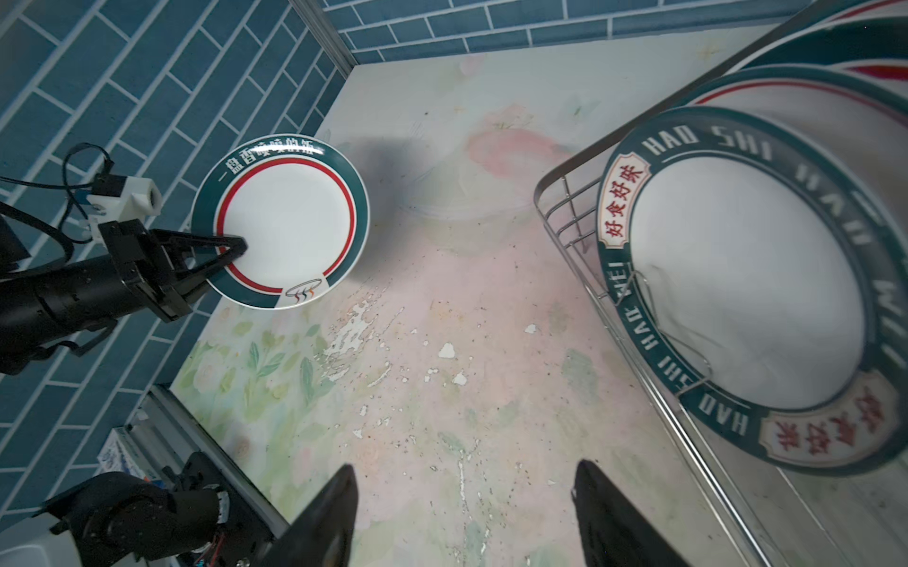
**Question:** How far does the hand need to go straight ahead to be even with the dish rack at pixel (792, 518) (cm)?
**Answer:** 7.2 centimeters.

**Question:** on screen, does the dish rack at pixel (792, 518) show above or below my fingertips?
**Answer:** The dish rack at pixel (792, 518) appears below the fingertips in the photo.

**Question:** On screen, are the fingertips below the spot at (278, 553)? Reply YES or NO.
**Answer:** NO.

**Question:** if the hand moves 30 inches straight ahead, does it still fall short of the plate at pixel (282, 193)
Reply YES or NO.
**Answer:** NO

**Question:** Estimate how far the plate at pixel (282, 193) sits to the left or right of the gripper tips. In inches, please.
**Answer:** About 8.2 inches to the left, I think.

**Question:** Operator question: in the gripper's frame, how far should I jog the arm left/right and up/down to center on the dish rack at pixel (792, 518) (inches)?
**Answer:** Move the gripper 9.4 inches to the right and 5.8 inches down.

